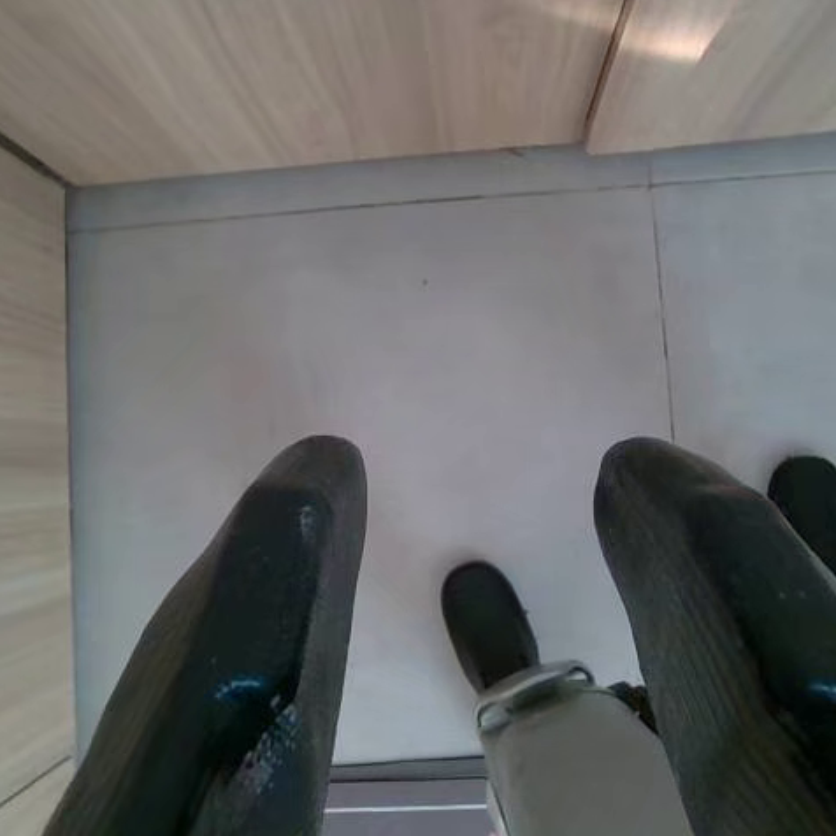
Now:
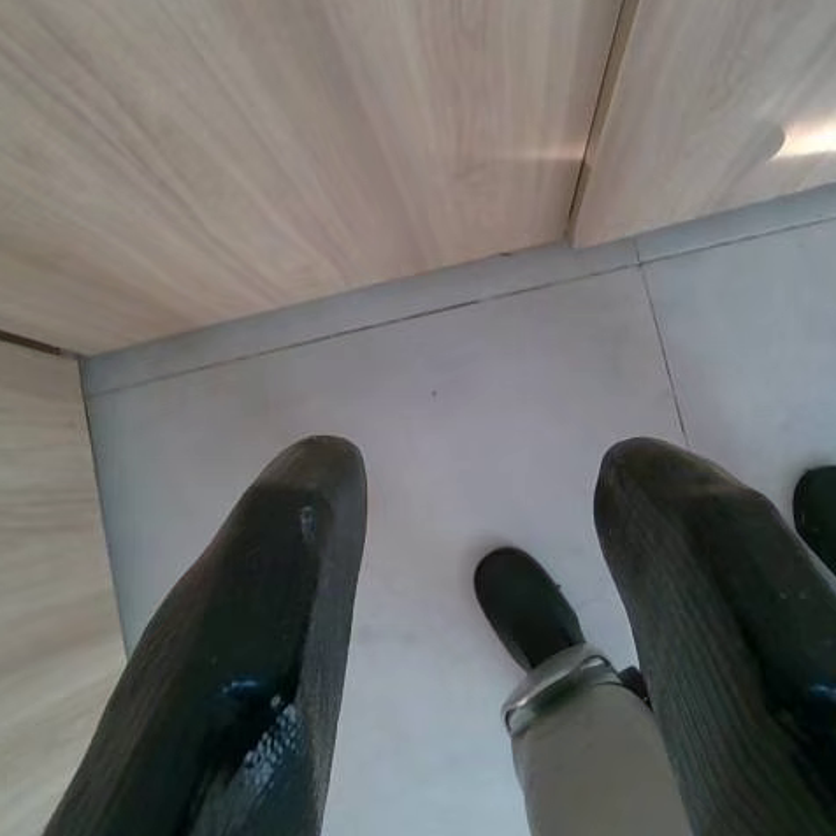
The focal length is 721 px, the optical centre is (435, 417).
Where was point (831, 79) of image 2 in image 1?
out of view
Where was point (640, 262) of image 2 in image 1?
[651, 184]
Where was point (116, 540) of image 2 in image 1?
[77, 380]
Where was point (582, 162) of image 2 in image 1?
[612, 35]
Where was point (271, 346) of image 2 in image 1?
[266, 209]
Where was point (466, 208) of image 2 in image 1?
[488, 72]
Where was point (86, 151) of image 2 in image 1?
out of view
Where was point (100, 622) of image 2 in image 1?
[48, 452]
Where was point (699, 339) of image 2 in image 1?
[698, 267]
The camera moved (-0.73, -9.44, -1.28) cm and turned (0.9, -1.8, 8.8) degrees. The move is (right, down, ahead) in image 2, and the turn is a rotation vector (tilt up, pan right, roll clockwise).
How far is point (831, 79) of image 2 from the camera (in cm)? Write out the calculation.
Match in image 1: out of view, so can't triangulate
Depth by eye ~ 46.1 cm
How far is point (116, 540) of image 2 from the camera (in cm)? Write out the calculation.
Match in image 1: (77, 380)
Lens distortion: small
Without the rotation = (77, 380) rotated by (-0.9, 1.8, -8.8) degrees = (104, 444)
Shift in y = 444 - 540 = -96 px
Pixels from centre = 444 - 417 = 27 px
Depth = (focal length * move down - pixels from centre * move ahead) / shift = (721 * (-9.44) - 27 * (-1.28)) / (-96) = (-6806.24 - (-34.56)) / (-96) = -6771.68 / (-96) = 70.5 cm
